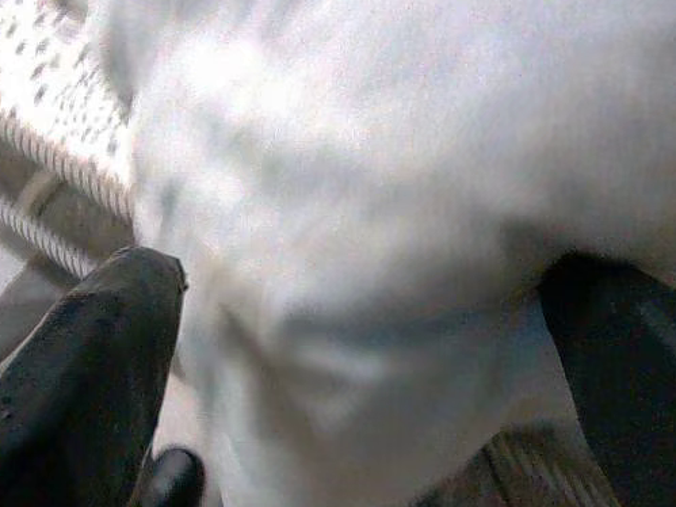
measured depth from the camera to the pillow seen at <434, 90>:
0.075 m
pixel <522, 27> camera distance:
0.070 m
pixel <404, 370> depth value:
0.100 m
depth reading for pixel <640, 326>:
0.073 m
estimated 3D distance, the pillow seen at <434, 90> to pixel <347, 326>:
0.041 m
